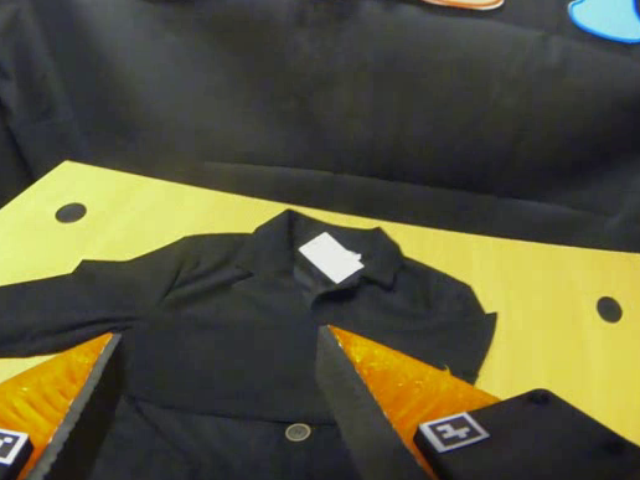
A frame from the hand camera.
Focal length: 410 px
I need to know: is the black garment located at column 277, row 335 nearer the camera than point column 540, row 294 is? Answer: Yes
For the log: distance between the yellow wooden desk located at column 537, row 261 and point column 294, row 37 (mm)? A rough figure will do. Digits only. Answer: 559
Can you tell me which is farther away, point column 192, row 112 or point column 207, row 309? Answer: point column 192, row 112
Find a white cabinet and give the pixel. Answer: Not visible
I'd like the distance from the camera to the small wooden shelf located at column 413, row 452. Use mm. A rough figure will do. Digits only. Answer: No small wooden shelf visible
